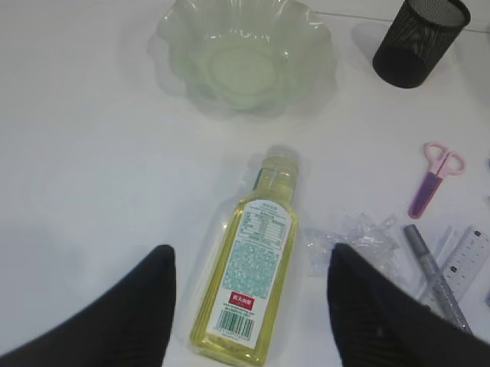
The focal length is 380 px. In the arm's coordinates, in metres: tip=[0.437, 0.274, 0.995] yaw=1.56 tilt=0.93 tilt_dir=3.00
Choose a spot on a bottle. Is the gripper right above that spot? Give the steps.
Bottle: pixel (233, 325)
Where the gripper would land: (206, 350)
Error right in the image: about 0.018 m
Error up in the image: about 0.016 m
Image right, in the arm's axes = (cos(yaw), sin(yaw)) = (cos(1.56), sin(1.56)) = (0.011, 1.000)
Image up, in the arm's axes = (-sin(yaw), cos(yaw)) = (-1.000, 0.011)
Move = error right * image right + error up * image up = 0.018 * (0.011, 1.000) + 0.016 * (-1.000, 0.011) = (-0.016, 0.018) m
Target = tip + move = (0.437, 0.274) + (-0.016, 0.018) = (0.421, 0.292) m
Length of the move = sqrt((-0.016)^2 + 0.018^2) = 0.024 m
Lined up (within 0.02 m)? 0.024 >= 0.02, so no
